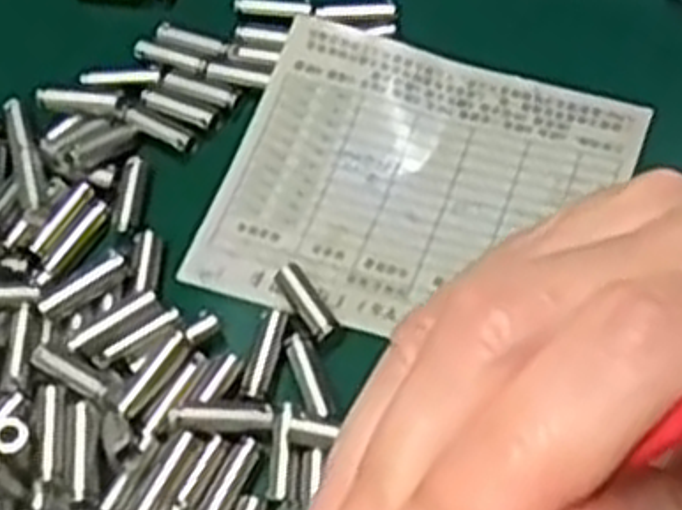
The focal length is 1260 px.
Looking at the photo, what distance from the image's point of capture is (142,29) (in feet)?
1.27

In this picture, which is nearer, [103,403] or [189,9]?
[103,403]

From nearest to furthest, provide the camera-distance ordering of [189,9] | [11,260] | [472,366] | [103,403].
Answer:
[472,366] → [103,403] → [11,260] → [189,9]

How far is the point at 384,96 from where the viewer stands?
36.0 cm

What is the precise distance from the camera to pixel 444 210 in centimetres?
34.4

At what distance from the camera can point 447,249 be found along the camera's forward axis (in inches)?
13.30

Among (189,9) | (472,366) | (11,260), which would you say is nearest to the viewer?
(472,366)

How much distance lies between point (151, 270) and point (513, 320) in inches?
8.03

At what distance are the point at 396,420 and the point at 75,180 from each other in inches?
8.81

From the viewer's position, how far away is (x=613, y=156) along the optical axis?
1.120ft

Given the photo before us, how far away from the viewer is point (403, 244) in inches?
13.39

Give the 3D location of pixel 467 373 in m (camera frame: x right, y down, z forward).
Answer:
(0.015, 0.014, 0.152)

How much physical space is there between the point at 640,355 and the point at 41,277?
9.22 inches

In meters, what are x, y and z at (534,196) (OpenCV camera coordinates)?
(0.053, -0.016, 0.340)

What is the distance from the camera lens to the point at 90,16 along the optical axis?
39.6 centimetres

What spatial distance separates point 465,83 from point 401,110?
2.0 cm

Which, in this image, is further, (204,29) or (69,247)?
(204,29)

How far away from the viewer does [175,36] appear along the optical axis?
0.38 metres

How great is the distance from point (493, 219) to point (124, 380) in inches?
4.16

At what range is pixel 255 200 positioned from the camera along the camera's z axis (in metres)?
0.35

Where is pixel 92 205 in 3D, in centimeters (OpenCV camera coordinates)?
(-6.9, -1.4, 35.4)

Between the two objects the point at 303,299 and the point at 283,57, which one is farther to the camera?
the point at 283,57
